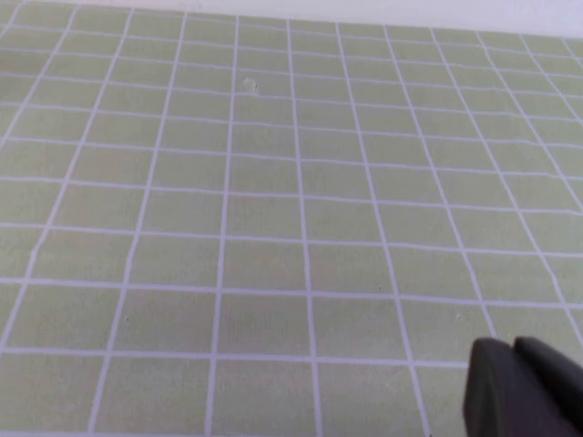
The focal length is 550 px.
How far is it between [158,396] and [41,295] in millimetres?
85

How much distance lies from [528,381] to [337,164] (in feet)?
1.039

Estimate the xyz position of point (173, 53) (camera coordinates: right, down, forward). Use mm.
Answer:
(-102, -156, 488)

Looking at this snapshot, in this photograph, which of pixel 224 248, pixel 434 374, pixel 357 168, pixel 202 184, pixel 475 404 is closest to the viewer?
pixel 475 404

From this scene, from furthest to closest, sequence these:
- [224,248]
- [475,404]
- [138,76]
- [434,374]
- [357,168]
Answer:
[138,76] → [357,168] → [224,248] → [434,374] → [475,404]

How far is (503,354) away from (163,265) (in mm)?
234

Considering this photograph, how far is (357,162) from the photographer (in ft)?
1.337

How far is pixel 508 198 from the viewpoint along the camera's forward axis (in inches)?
15.78

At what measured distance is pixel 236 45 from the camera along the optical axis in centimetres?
51.3

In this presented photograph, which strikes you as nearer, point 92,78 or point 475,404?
point 475,404

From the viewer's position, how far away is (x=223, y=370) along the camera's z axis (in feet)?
0.879

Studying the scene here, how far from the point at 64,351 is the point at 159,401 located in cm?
5.3

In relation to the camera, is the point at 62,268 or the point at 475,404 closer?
the point at 475,404

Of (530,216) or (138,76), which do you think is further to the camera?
(138,76)

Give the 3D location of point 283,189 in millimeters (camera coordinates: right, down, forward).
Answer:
(-4, -28, 374)

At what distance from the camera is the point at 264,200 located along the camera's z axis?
0.362 meters

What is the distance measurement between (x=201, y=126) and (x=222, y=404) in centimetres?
22.7

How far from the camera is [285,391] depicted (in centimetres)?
26.5

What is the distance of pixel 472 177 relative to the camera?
414mm

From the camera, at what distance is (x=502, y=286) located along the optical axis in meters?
0.336

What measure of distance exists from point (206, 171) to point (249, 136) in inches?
2.17

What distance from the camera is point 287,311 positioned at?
0.299 m

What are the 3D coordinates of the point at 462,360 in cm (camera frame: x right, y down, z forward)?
(9.1, 6.8, 29.3)
